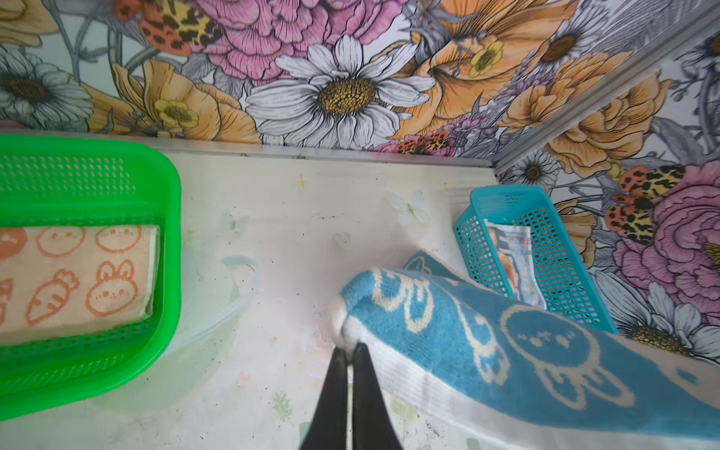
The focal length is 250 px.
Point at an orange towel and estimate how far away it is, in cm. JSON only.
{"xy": [78, 273], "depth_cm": 31.5}
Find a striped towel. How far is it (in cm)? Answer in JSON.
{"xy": [510, 249], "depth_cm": 61.7}
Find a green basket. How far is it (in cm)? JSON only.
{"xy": [171, 195], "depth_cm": 32.0}
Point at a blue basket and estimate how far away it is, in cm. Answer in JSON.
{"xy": [546, 226], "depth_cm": 61.1}
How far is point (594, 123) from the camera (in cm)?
59.6
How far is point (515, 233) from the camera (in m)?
0.637
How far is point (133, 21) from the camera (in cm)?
29.9
